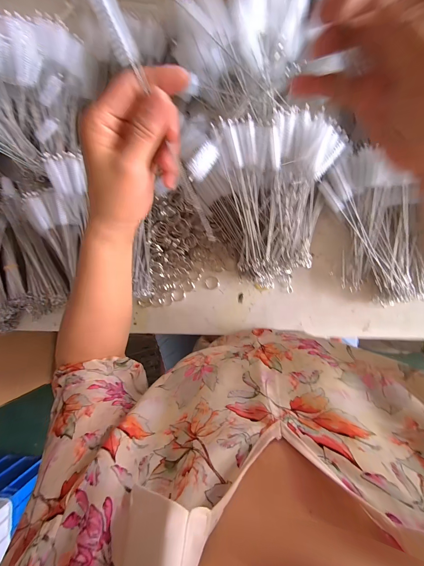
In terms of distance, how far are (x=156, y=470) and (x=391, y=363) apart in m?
0.257

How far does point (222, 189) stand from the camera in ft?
1.154

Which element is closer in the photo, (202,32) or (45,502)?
(45,502)

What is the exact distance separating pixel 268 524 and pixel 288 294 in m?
0.313

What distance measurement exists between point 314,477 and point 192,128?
1.481ft

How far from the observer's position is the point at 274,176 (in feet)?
1.055

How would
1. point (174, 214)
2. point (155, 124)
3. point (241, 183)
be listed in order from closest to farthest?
1. point (155, 124)
2. point (241, 183)
3. point (174, 214)

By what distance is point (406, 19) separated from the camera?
12.2 cm

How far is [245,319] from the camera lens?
42.1 cm

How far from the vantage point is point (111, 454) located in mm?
184

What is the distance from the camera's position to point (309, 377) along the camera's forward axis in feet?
0.741

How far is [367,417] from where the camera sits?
0.188m

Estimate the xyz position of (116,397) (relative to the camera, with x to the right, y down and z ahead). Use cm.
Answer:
(-10.7, 12.7, 25.8)

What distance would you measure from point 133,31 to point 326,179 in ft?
1.221

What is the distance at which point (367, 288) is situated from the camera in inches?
15.11

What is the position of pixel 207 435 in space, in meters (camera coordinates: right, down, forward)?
(-0.004, 0.123, 0.188)

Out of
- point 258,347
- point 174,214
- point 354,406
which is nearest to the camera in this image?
point 354,406

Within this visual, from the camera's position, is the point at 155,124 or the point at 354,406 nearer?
the point at 155,124

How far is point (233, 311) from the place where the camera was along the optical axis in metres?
0.427

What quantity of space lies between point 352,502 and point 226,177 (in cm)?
34.9

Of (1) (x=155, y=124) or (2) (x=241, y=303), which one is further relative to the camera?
(2) (x=241, y=303)

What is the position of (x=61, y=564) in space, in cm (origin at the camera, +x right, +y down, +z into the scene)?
(-9.2, 17.2, 14.2)
